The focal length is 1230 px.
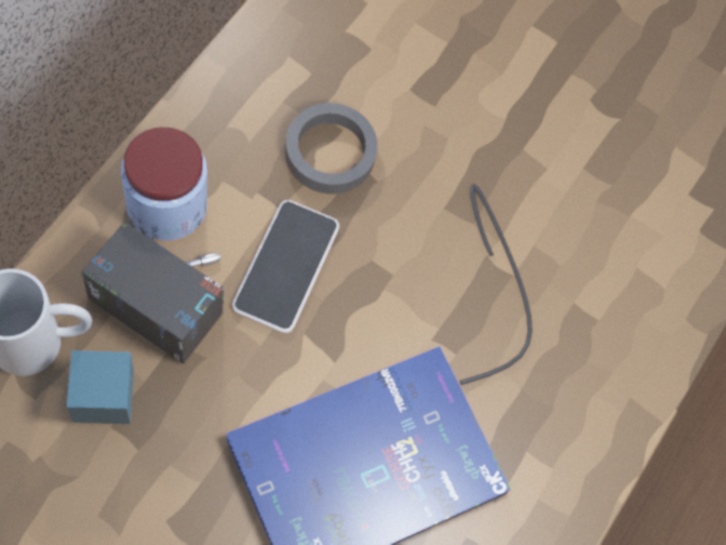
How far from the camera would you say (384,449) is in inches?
48.96

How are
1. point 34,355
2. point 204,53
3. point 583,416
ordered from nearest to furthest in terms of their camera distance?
point 34,355 → point 583,416 → point 204,53

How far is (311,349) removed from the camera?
4.260ft

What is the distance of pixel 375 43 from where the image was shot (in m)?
1.45

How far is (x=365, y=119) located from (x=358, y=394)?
32.0cm

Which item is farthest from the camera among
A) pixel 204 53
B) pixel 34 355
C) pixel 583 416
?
pixel 204 53

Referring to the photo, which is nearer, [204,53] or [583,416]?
[583,416]

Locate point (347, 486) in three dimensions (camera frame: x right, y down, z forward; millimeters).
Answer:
(-16, 212, 1225)

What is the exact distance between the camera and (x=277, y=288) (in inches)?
51.65

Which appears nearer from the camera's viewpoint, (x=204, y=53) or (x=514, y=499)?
(x=514, y=499)

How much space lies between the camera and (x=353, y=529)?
120.9 centimetres

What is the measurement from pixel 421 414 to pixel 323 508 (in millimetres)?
140

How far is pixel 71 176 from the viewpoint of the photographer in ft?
6.74

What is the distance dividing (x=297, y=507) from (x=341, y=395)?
12.4 centimetres

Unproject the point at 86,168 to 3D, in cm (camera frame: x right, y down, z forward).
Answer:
(-47.0, -17.7, 209.1)

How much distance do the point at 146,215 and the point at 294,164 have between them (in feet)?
0.59

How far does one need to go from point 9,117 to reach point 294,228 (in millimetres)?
598

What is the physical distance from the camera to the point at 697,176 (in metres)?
1.43

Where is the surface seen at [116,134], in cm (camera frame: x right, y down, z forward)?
(-42.6, -23.8, 212.0)

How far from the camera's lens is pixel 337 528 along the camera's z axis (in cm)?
120.8

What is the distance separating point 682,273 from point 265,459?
0.51 metres

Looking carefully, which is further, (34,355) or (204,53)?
(204,53)

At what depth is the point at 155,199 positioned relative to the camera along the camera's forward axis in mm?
1237
